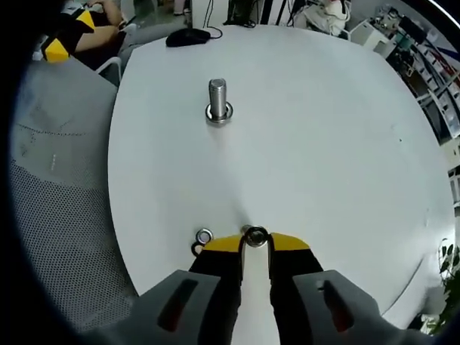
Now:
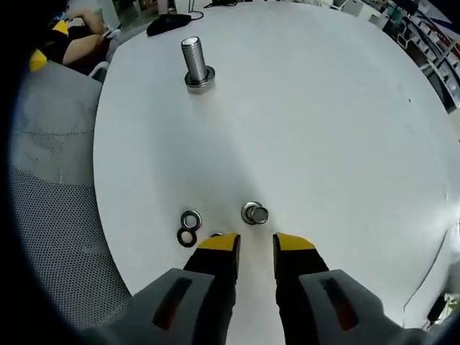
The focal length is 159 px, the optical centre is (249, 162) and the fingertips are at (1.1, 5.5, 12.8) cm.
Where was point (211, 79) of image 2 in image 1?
[229, 117]
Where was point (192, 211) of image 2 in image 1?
[205, 229]
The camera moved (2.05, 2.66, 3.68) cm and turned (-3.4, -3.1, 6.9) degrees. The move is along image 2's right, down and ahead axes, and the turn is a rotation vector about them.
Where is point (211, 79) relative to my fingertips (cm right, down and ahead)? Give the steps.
Match in image 1: (229, 117)
Lens distortion: too large to triangulate
Depth by eye ~ 16.0 cm
Right of the camera ~ -4.3 cm
Down from the camera ~ -9.5 cm
From the fingertips = (right, down, depth) - fingertips = (-4.3, -9.5, 16.0) - (1.1, 5.5, 12.8) = (-5.4, -15.0, 3.2) cm
Would the fingertips close on that exact spot? no
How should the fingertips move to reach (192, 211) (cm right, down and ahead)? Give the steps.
Match in image 1: (205, 229)
Lens distortion: small
With the camera's turn undone = (205, 229) rotated by (3.4, 3.1, -6.9) degrees = (222, 222)
Parallax in x = 222 - 192 = 30 px
Pixels from centre = 222 - 249 = -27 px
Depth = (focal length * move right - pixels from centre * move ahead) / parallax = (159 * 2.05 - (-27) * 3.68) / 30 = (325.95 - (-99.36)) / 30 = 425.31 / 30 = 14.2 cm
Right of the camera ~ -5.6 cm
Down from the camera ~ 4.7 cm
From the fingertips = (right, down, depth) - fingertips = (-5.6, 4.7, 14.2) - (1.1, 5.5, 12.8) = (-6.7, -0.8, 1.4) cm
Would the fingertips close on that exact spot? no
